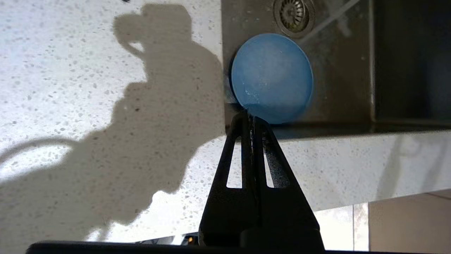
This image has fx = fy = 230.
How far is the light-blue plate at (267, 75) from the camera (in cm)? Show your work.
Physical span ≈ 20.2 cm
Opposite edges: (233, 58), (311, 97)
Span in pixels = √((311 − 233)² + (97 − 58)²) = 87 px
Distance from the camera = focal length × physical span / span in pixels = 230 × 20.2 / 87 = 53.4 cm
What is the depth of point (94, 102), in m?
0.226
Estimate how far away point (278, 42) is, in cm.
51.1
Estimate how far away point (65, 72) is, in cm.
21.8
